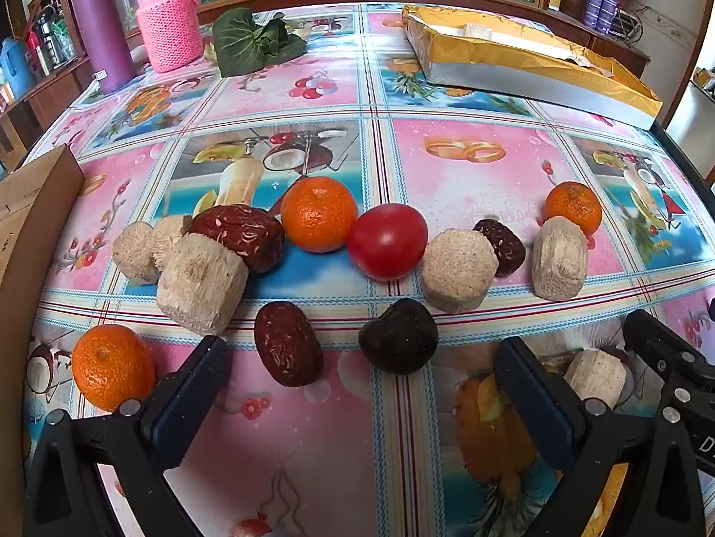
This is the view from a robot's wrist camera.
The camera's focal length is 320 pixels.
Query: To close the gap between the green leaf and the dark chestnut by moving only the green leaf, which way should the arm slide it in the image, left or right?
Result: right
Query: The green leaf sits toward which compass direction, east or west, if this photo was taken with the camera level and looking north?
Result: west
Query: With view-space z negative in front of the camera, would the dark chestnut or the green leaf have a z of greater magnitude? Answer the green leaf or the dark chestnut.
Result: the green leaf
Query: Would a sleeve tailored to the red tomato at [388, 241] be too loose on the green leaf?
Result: no
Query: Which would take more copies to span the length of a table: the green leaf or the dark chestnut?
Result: the dark chestnut
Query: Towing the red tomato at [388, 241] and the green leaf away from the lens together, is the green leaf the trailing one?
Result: no
